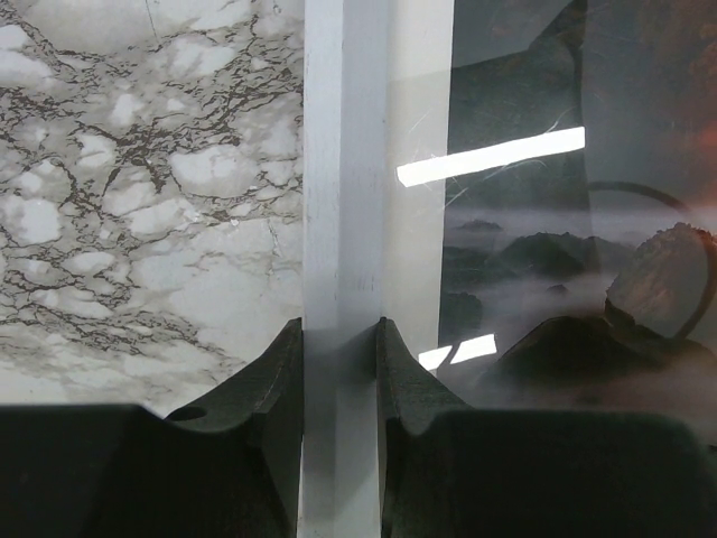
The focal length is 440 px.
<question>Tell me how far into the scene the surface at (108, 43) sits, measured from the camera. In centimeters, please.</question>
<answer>19.0 centimeters</answer>
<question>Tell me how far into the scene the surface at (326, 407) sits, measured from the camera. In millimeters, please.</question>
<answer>137 millimeters</answer>
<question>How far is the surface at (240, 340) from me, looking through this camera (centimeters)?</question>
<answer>20.4 centimeters</answer>
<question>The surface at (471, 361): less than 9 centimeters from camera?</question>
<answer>no</answer>
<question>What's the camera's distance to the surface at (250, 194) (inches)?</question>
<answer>7.6 inches</answer>
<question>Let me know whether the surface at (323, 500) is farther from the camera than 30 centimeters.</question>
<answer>no</answer>
